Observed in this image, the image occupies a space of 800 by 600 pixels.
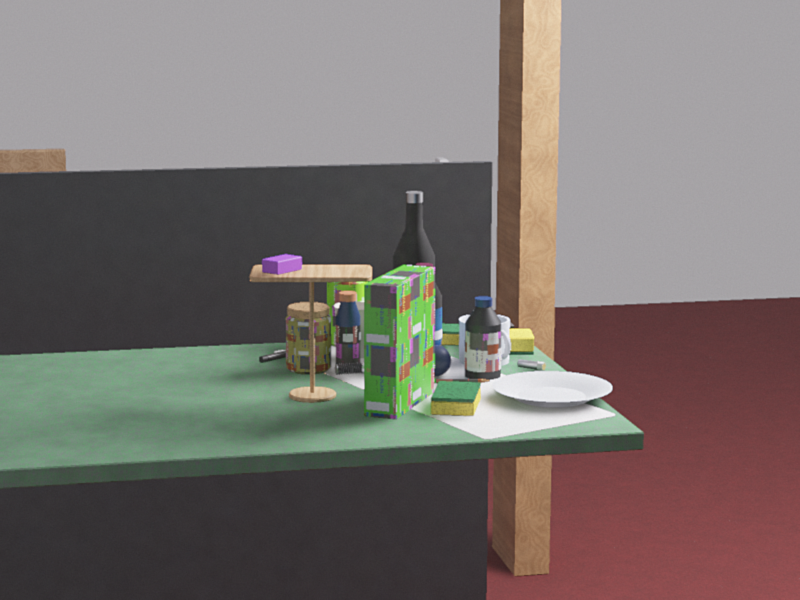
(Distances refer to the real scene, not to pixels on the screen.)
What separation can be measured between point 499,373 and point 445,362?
9.6cm

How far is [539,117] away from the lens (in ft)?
13.992

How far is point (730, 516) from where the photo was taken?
4982 millimetres

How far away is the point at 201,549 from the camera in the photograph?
3532mm

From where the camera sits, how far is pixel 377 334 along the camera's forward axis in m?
2.690

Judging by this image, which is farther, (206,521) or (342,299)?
(206,521)

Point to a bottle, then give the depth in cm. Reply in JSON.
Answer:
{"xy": [348, 329], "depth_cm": 298.2}

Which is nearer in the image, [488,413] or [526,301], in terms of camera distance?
[488,413]

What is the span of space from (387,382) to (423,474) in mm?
933

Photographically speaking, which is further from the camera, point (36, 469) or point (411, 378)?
point (411, 378)

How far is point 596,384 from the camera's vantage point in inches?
112.84

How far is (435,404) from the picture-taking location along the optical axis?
272.9 cm

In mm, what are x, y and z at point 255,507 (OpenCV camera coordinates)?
(-297, 427, 3538)

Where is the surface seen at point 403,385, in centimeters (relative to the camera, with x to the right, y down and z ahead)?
(0.6, 13.5, 272.5)

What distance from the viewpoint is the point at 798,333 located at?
732.5 cm

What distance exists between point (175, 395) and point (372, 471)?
31.99 inches

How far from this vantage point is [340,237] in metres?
3.462

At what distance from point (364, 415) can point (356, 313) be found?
12.07 inches
